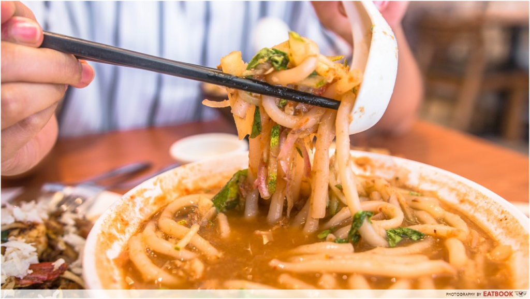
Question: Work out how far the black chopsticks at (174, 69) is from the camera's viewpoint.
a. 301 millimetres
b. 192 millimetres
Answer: b

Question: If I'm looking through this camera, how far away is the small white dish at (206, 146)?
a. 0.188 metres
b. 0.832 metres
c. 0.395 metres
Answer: c

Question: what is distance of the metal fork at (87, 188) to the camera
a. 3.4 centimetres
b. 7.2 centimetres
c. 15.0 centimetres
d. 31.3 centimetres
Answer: d

